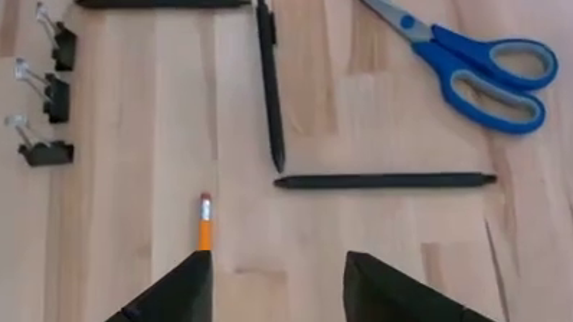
the blue-handled scissors near (461, 58) camera depth:
0.352 m
the surface at (287, 315) distance to camera:
0.293 m
the surface at (553, 58) distance from viewpoint:
0.350 m
distance from the surface at (56, 316) to the blue-handled scissors near (461, 58):
0.332 m
measured depth of the surface at (56, 316):
0.289 m
the surface at (521, 69) depth (from camera):
0.357 m
